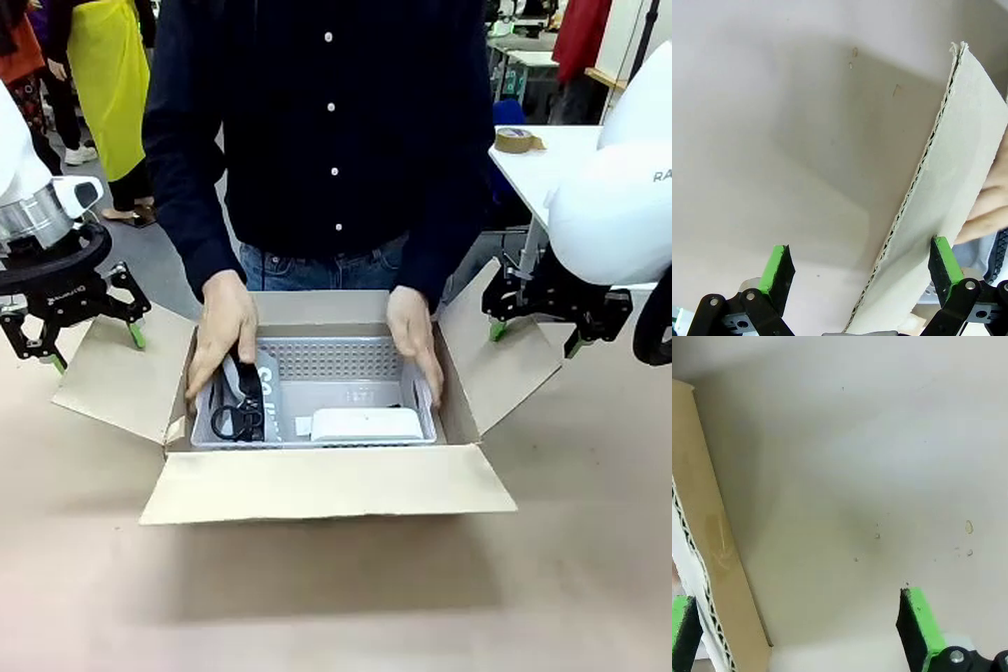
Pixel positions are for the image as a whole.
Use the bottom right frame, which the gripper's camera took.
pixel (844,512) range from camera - 30.1 cm
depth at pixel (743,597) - 29.4 cm
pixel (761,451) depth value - 29.6 cm
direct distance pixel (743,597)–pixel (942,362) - 25.0 cm
